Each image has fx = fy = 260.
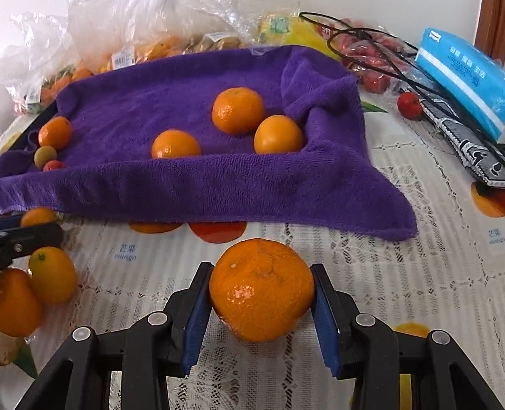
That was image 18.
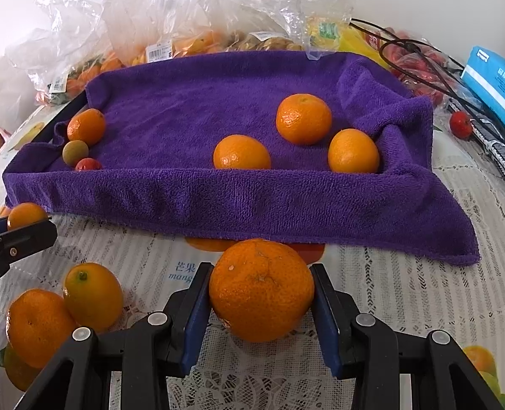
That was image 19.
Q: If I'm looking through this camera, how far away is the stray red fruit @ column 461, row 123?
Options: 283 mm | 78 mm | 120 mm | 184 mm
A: 184 mm
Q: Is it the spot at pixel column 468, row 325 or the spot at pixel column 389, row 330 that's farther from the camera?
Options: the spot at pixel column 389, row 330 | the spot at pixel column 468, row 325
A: the spot at pixel column 468, row 325
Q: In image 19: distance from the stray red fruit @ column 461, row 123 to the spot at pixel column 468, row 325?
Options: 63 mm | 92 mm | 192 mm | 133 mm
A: 192 mm
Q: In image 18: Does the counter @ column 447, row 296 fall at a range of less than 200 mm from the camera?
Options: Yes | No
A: Yes
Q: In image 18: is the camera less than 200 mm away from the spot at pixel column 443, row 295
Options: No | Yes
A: Yes
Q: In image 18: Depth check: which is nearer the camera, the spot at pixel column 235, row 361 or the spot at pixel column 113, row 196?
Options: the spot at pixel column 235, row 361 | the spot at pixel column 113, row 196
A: the spot at pixel column 235, row 361
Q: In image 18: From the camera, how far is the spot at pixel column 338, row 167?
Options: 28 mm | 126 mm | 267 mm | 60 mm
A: 126 mm
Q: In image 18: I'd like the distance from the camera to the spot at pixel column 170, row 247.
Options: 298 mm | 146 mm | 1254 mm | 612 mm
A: 146 mm
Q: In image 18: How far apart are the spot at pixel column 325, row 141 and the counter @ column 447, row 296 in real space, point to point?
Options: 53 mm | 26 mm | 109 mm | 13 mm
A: 109 mm
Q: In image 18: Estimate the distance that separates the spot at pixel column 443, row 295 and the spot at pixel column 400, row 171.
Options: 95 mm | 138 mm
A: 95 mm
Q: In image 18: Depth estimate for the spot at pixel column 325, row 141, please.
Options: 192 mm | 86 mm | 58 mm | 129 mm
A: 129 mm
